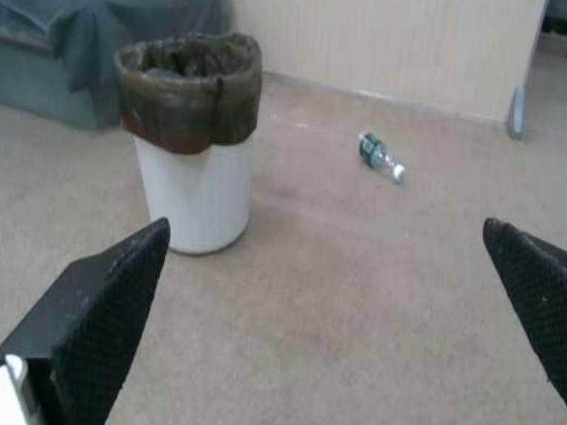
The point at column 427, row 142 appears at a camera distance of 1124 millimeters.
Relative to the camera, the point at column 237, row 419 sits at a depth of 429 millimeters.
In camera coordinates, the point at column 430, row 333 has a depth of 537 millimeters.
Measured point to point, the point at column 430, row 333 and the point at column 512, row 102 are 1102 millimeters apart.
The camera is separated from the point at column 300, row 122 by 1212 millimeters.
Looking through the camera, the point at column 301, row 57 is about 1596 millimeters away.
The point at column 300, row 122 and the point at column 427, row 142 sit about 410 millimeters from each other.
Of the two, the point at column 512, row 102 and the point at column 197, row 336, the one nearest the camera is the point at column 197, row 336.
